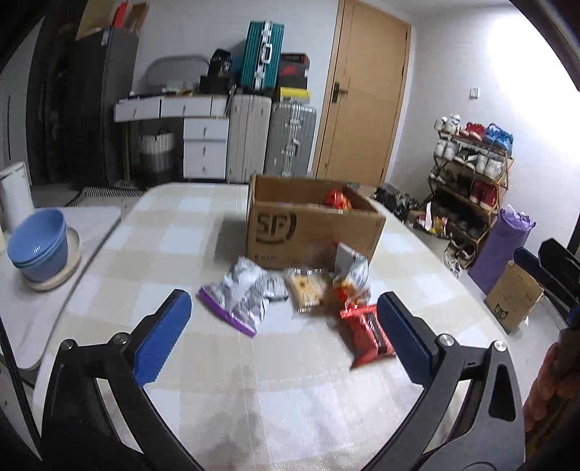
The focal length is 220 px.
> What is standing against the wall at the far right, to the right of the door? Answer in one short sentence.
It is a rack with shelves full of shoes.
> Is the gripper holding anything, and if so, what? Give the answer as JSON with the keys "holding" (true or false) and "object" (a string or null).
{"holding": false, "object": null}
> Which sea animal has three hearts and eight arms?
An octopus
> Looking at this photo, is the red-orange bag seen at x=337, y=199 or the crumpled silver-and-white bag seen at x=353, y=270 farther from where the picture was taken?
red-orange bag
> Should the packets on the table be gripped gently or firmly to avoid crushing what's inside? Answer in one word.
Gently
